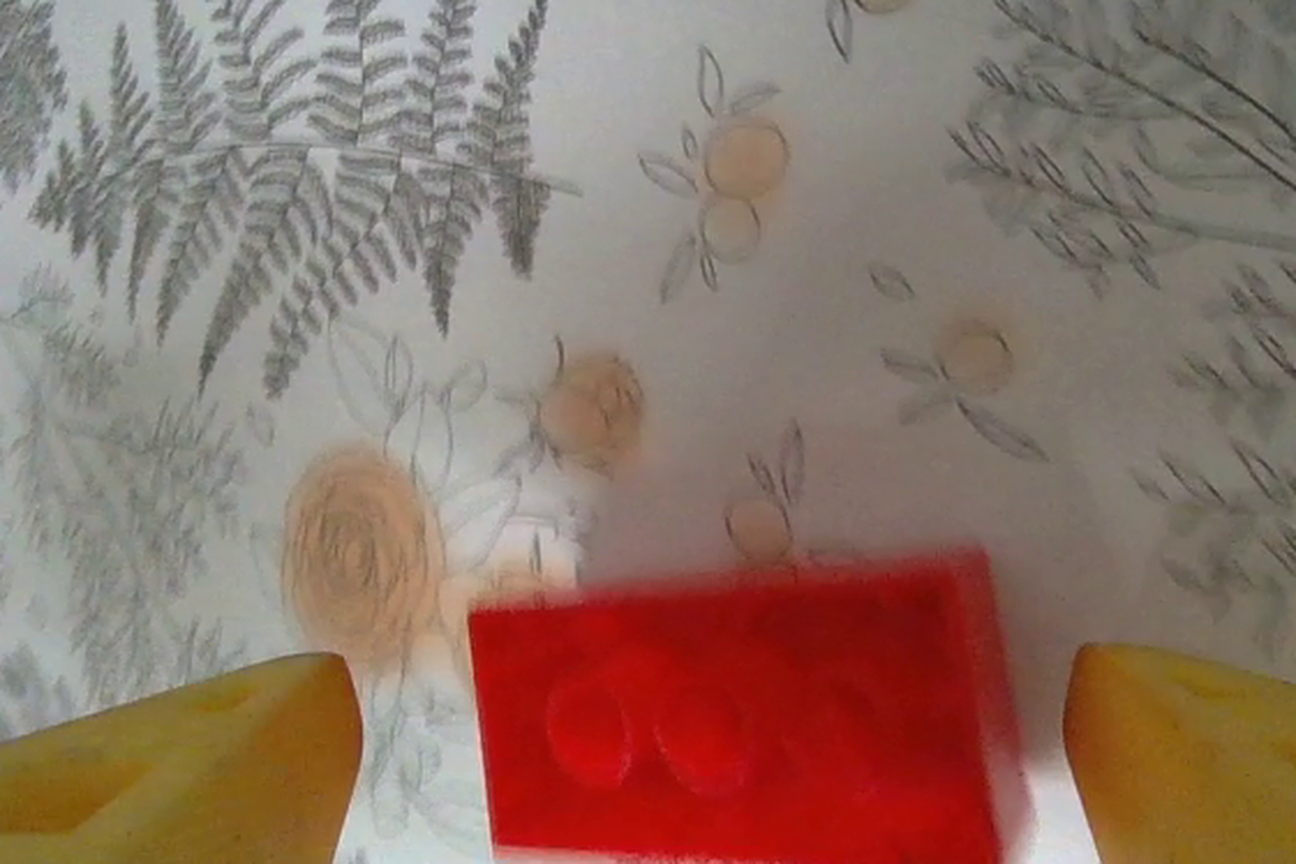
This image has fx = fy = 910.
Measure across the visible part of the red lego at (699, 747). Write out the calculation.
Actual size: about 6.8 cm
Opposite edges: (489, 772), (1013, 712)
Size in pixels = sqrt((1013 - 489)^2 + (772 - 712)^2) = 527 px
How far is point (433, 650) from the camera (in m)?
0.15
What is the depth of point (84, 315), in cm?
20.6
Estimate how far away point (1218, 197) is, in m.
0.10
